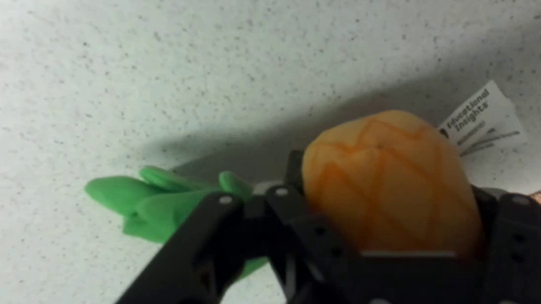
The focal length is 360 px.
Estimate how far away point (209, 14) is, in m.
0.150
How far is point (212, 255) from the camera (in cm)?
9.9
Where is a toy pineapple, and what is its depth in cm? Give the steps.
Position in the image: (393, 161)
Endpoints: (301, 176), (470, 185)
Size in pixels = √((470 − 301)² + (185 − 176)²) = 169 px
Actual size ≈ 5.9 cm
Depth = focal length × actual size / size in pixels = 360 × 5.9 / 169 = 12.6 cm
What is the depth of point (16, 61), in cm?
15.8
